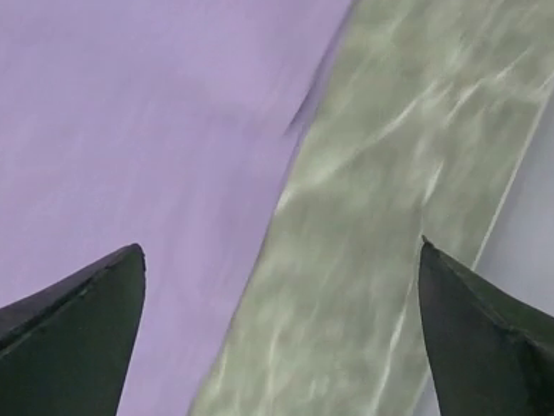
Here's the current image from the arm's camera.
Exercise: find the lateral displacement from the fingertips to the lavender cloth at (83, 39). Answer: Left by 11.3 centimetres
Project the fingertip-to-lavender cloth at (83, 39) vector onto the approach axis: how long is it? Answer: Approx. 17.5 centimetres
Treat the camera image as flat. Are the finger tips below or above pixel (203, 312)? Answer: Above
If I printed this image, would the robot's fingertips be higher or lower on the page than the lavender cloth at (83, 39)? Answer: Lower
